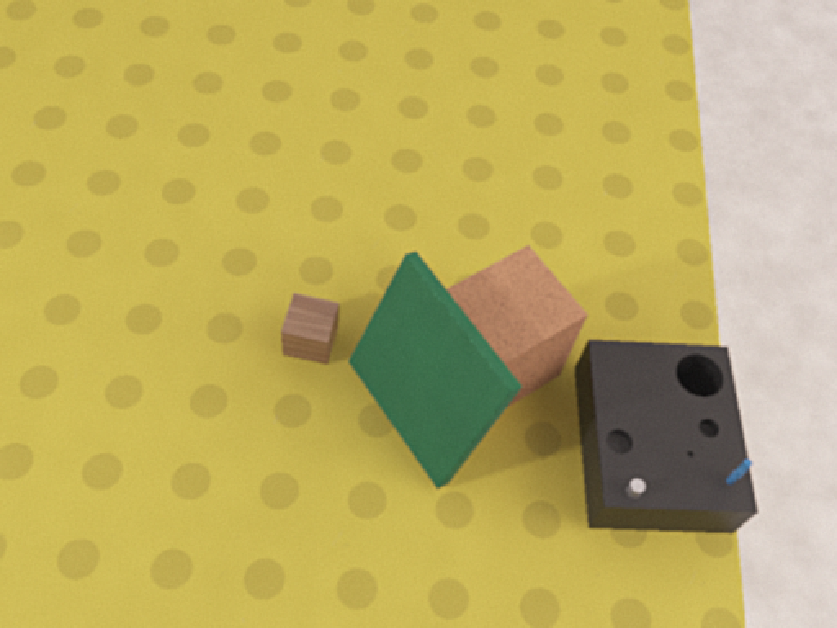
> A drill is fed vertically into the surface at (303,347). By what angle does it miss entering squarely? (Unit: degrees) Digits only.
90
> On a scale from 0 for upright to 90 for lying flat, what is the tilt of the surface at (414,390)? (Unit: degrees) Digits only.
21
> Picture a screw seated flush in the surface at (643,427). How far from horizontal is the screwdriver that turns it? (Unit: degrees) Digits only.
90
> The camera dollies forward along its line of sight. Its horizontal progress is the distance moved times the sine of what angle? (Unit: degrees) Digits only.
31
